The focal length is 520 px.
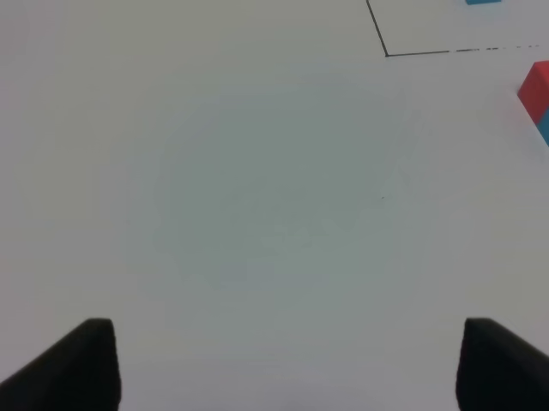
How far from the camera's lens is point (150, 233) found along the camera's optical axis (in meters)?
0.376

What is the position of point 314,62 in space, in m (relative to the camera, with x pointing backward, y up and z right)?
(-0.496, 0.139, 0.033)

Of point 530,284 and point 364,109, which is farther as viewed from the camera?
point 364,109

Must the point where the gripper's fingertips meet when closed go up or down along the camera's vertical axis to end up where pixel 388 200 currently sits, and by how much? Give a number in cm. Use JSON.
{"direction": "up", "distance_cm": 3.6}

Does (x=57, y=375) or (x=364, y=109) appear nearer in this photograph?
(x=57, y=375)

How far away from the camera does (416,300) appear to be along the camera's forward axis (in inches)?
13.86

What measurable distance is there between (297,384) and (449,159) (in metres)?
0.225

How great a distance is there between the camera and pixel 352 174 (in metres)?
0.417

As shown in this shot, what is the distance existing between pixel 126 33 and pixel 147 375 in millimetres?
343

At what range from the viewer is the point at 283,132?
0.440 metres

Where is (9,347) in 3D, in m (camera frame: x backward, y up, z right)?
(-0.322, -0.085, -0.166)

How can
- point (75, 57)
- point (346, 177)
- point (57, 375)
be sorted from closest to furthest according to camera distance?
point (57, 375) → point (346, 177) → point (75, 57)

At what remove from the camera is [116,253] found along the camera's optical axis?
14.35 inches

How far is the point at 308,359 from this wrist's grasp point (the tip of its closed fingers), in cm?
21.2

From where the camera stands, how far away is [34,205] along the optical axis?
15.20 inches

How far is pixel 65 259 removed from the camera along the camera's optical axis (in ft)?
1.182

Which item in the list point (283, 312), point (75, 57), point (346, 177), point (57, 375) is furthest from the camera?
point (75, 57)

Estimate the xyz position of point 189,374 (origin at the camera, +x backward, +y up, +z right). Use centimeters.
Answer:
(-31.6, -10.0, -5.4)

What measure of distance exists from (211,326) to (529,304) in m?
0.214

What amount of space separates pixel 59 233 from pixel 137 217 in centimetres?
5.4

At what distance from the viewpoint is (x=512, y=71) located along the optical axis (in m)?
0.496

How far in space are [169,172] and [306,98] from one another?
0.143 meters

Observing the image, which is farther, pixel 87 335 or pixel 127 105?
pixel 127 105

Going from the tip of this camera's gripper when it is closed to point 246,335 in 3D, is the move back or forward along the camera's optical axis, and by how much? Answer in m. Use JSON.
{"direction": "forward", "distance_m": 0.209}

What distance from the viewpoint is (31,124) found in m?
0.435

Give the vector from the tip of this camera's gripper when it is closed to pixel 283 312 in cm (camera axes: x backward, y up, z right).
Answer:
(-21.9, -3.9, -0.1)

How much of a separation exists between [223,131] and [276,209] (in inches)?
3.63
